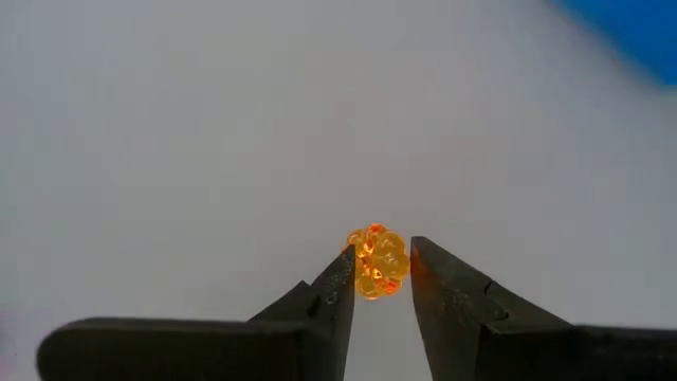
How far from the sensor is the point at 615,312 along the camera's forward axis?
0.165 meters

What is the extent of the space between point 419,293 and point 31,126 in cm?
17.2

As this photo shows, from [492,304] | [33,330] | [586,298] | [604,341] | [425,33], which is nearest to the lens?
[604,341]

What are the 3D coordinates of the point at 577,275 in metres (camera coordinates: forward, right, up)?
(0.166, 0.115, -0.040)

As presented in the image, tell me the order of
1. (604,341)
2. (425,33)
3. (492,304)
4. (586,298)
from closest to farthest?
1. (604,341)
2. (492,304)
3. (586,298)
4. (425,33)

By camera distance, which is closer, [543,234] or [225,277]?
[225,277]

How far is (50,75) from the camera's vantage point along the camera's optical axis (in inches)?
5.95

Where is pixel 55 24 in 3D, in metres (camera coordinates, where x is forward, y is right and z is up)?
(0.157, -0.132, 0.078)

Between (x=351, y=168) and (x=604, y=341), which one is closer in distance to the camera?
(x=604, y=341)

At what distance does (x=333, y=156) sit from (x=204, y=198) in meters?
0.061

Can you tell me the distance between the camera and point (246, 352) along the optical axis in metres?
0.035

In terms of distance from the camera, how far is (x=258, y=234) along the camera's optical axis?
0.488ft

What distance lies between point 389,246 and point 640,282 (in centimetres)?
15.2

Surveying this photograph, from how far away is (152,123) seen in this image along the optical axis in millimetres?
153

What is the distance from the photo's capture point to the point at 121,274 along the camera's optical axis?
0.450 feet

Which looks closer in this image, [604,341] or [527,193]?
[604,341]

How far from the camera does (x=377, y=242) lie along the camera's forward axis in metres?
0.107

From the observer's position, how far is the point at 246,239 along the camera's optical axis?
0.147 m

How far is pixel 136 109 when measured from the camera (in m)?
0.153

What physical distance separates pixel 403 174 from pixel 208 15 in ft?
0.409

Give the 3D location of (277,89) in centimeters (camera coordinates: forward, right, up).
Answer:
(16.6, -3.1, 5.1)

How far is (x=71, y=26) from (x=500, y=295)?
0.206 meters
